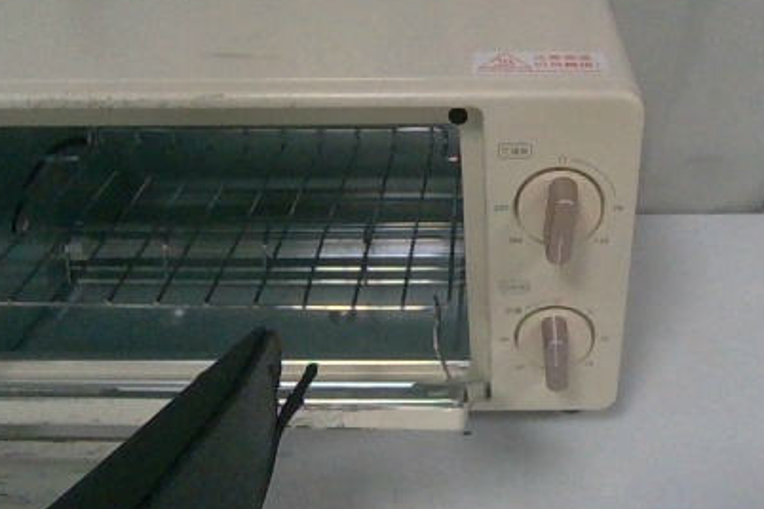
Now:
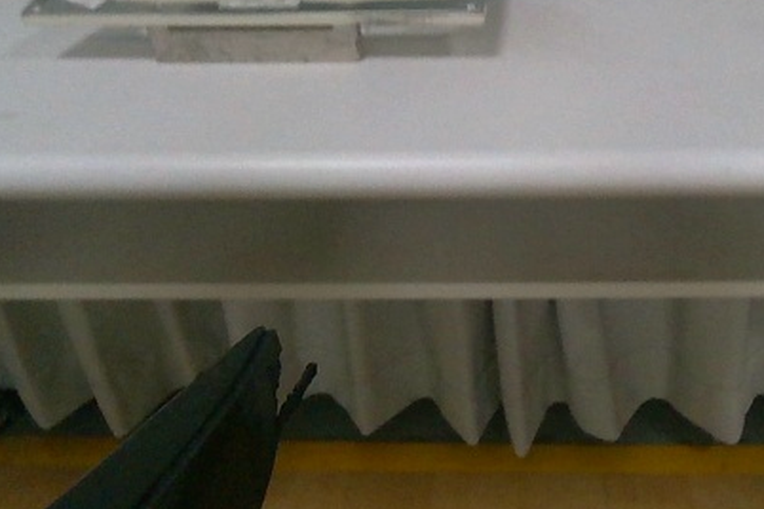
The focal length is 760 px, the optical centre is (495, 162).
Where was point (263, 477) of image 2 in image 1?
on the gripper
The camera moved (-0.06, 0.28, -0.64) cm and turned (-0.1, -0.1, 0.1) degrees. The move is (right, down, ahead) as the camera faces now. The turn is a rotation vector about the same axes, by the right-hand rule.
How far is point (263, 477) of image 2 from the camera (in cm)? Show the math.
Same point in image 1: it moves with the camera, so can't triangulate
Depth by eye: about 9.3 cm
